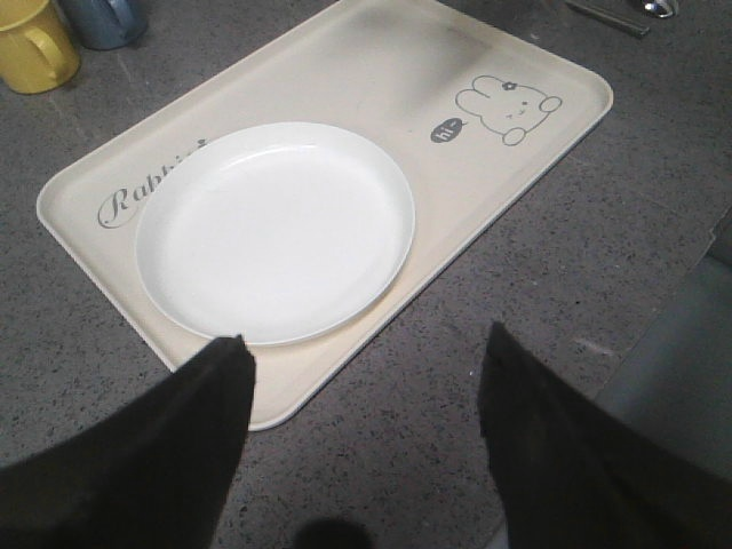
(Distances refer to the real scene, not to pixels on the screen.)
(1) Give me the direct distance from pixel (15, 86) to pixel (549, 478). Roughly is fine.
Solution: 56 cm
(2) Give me the direct distance from pixel (262, 189) to pixel (49, 297). Roughly is fine.
Solution: 16 cm
(3) Give me the direct distance from pixel (630, 439) to pixel (78, 187). Roughly is fine.
Solution: 43 cm
